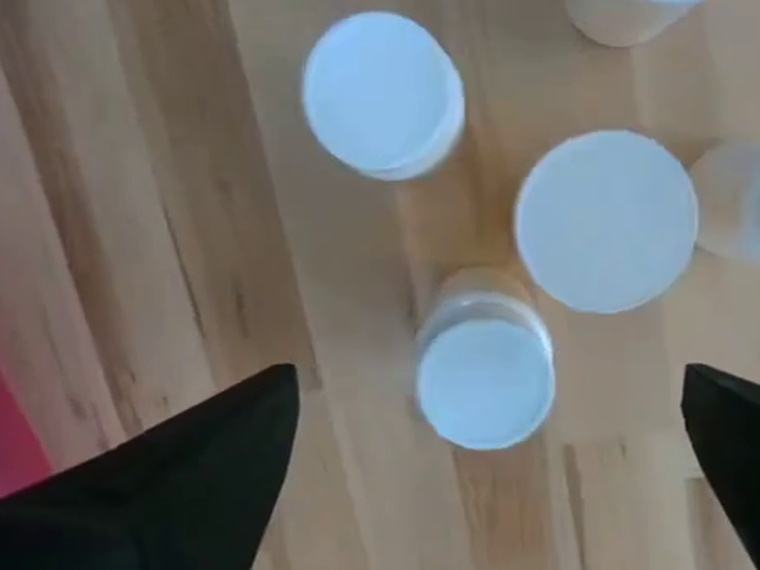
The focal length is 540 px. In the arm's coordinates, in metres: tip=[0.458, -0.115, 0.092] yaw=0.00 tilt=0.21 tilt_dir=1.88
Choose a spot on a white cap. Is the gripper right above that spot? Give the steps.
White cap: at (607, 208)
Where the gripper would land: (496, 350)
Offset right in the picture ≈ 0.027 m
Offset up in the picture ≈ 0.036 m
Picture right, in the arm's axes = (cos(yaw), sin(yaw)) = (cos(0.00), sin(0.00)) = (1.000, 0.000)
Picture up, in the arm's axes = (-sin(yaw), cos(yaw)) = (0.000, 1.000)
Move = offset right × picture right + offset up × picture up = 0.027 × (1.000, 0.000) + 0.036 × (0.000, 1.000) = (0.027, 0.036) m
Target = tip + move = (0.458, -0.115) + (0.027, 0.036) = (0.485, -0.079) m
Distance to move = √(0.027² + 0.036²) = 0.045 m
Lined up (within 0.02 m)? 0.045 ≥ 0.02, so no
